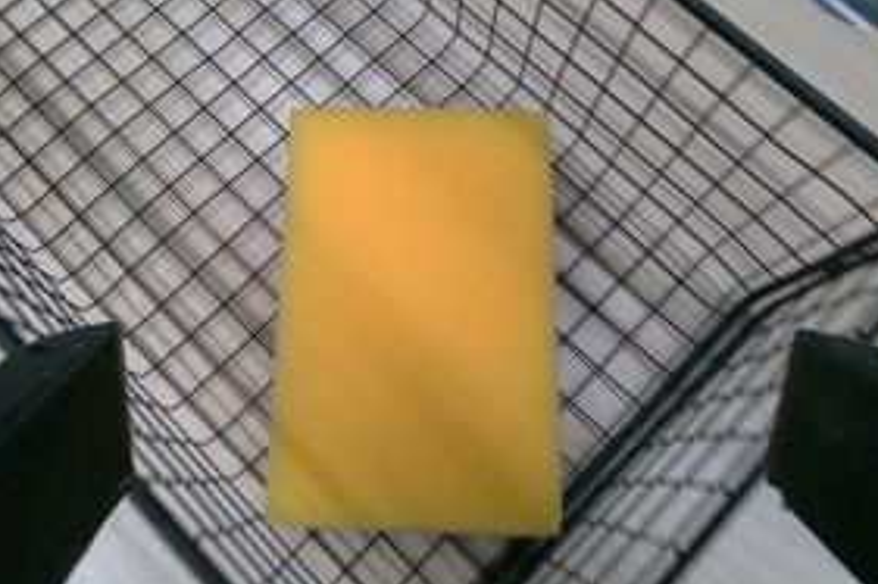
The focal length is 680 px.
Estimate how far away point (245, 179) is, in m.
0.21
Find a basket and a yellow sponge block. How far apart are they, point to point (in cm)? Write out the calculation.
Basket: pixel (48, 73), depth: about 22.4 cm
Yellow sponge block: pixel (417, 382), depth: about 15.3 cm
Difference across the image: about 15.1 cm
Depth difference = 22.4 - 15.3 = 7.1 cm
Straight-line distance = sqrt(difference across the image^2 + depth difference^2) = sqrt(15.1^2 + 7.1^2) = 16.7 cm
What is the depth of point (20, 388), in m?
0.07
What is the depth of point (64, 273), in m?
0.21
